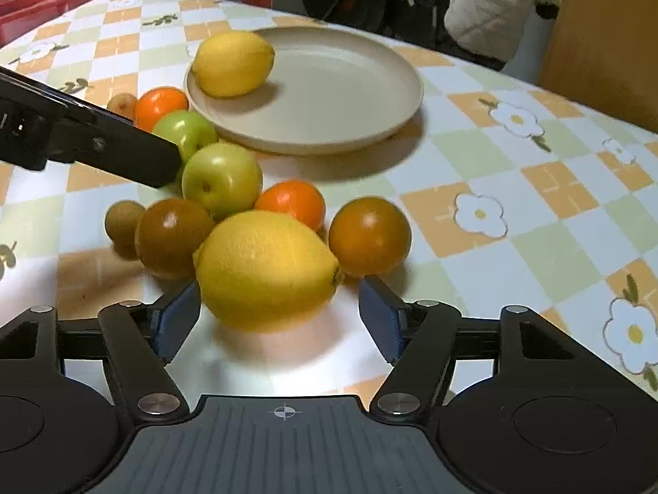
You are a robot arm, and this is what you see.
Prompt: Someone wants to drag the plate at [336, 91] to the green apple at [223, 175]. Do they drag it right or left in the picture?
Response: left

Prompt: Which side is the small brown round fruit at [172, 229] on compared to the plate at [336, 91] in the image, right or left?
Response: left

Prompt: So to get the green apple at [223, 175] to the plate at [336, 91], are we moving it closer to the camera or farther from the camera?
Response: farther

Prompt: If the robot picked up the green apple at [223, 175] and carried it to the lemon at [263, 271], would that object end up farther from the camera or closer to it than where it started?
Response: closer

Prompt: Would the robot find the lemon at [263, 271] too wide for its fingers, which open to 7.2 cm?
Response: no

